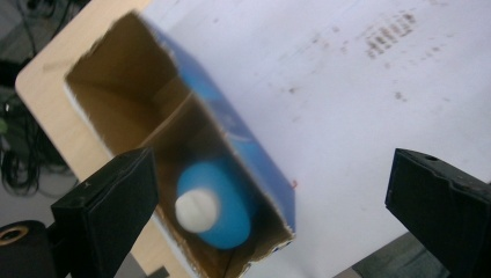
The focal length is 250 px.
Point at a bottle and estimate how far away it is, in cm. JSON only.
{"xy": [215, 203], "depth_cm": 19.3}
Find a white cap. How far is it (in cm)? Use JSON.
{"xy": [198, 203], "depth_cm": 18.5}
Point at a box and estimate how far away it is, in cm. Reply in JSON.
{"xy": [148, 101], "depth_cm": 38.6}
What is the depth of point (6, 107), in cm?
126.0
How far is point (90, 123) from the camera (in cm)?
23.3
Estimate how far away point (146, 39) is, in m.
0.28
